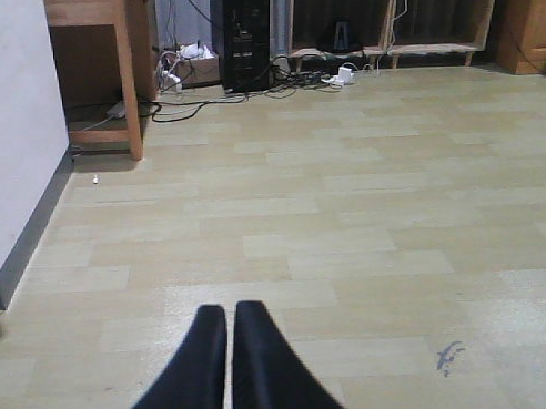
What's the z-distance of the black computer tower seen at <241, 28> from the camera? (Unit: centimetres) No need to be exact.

about 287 centimetres

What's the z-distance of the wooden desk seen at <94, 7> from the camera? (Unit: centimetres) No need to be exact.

about 198 centimetres

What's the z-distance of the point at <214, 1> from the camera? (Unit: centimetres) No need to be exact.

about 304 centimetres

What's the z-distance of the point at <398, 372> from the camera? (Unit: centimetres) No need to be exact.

about 130 centimetres

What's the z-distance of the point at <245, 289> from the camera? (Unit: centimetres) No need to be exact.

about 155 centimetres

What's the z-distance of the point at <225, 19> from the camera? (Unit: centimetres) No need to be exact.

about 283 centimetres

